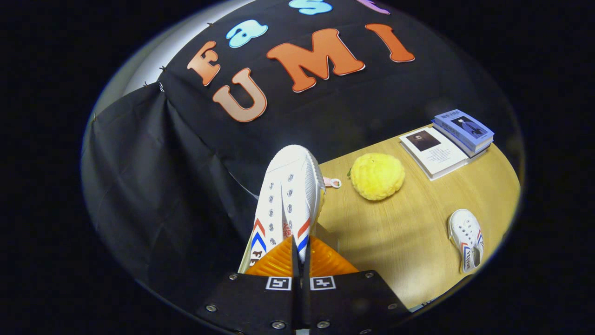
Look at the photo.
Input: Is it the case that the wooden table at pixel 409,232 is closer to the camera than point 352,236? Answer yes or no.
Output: yes
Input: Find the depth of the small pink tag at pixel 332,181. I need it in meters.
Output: The camera is 0.576 meters from the small pink tag at pixel 332,181.
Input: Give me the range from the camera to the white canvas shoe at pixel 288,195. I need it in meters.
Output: About 0.148 meters.
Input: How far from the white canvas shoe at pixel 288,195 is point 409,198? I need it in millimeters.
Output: They're about 401 millimeters apart.
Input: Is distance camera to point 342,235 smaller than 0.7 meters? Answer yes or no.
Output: yes
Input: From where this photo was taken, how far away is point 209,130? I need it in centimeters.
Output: That's 82.9 centimeters.
